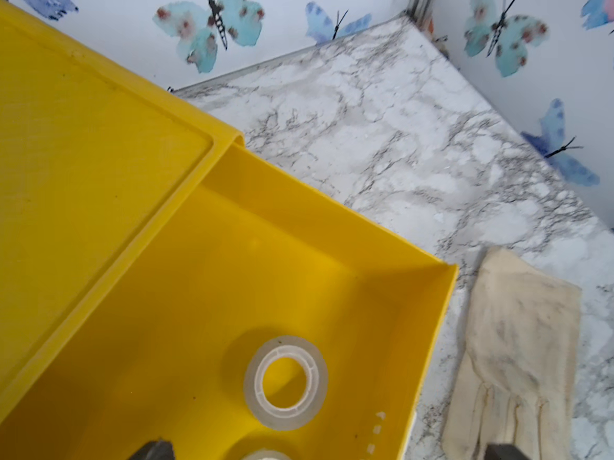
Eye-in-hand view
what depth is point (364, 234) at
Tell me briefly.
The depth is 201 millimetres.

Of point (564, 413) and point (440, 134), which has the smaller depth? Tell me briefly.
Point (564, 413) is the nearer one.

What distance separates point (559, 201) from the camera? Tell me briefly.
Maybe 490 millimetres.

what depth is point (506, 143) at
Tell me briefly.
Somewhere near 527 millimetres.

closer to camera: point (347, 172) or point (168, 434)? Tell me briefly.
Looks like point (168, 434).

